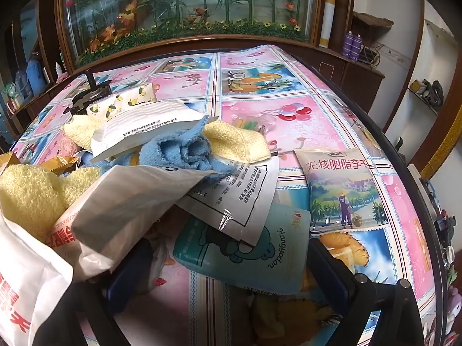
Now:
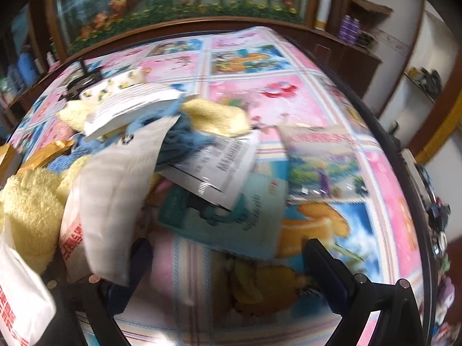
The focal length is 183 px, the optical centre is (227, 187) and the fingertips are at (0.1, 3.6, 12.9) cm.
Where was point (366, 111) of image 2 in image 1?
[378, 132]
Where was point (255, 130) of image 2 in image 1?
[274, 156]
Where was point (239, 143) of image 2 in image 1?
[259, 171]
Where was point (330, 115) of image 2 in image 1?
[346, 138]
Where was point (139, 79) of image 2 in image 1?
[150, 96]
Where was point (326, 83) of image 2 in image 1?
[339, 104]
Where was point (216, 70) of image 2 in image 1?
[227, 89]
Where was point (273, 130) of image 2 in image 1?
[291, 155]
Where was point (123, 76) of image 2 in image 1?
[132, 92]
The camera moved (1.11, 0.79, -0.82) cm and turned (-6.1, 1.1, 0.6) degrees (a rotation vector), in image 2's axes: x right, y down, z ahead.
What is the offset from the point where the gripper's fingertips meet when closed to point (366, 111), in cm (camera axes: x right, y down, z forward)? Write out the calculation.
Same point in image 1: (378, 132)
Lens distortion: too large to triangulate
Estimated depth ≈ 18.2 cm
Right of the camera ≈ 19.2 cm
Down from the camera ≈ -10.4 cm
From the fingertips = (right, down, depth) - fingertips = (19.2, -10.4, 18.2) - (0.1, 3.6, 12.9) = (19.1, -14.0, 5.3) cm
Between the fingers? no
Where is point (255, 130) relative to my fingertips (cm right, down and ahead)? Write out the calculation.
Same point in image 1: (274, 156)
Lens distortion: small
Without the rotation = (274, 156) rotated by (6.1, -1.1, -0.6) degrees = (271, 135)
Disparity in x = 271 - 255 = 16 px
Pixels from centre = 271 - 227 = 44 px
Depth = (focal length * move right - pixels from centre * move ahead) / disparity = (183 * 1.11 - 44 * (-0.82)) / 16 = (203.13 - (-36.08)) / 16 = 239.21 / 16 = 15.0 cm
Right of the camera ≈ 2.4 cm
Down from the camera ≈ -4.8 cm
From the fingertips = (right, down, depth) - fingertips = (2.4, -4.8, 15.0) - (0.1, 3.6, 12.9) = (2.3, -8.4, 2.1) cm
Between the fingers? no
